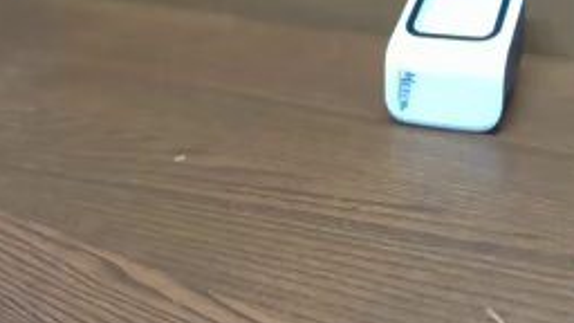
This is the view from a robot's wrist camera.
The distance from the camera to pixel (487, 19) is 521 millimetres.
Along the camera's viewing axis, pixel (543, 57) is 624 millimetres out.
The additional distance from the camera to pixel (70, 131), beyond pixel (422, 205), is 148 millimetres.
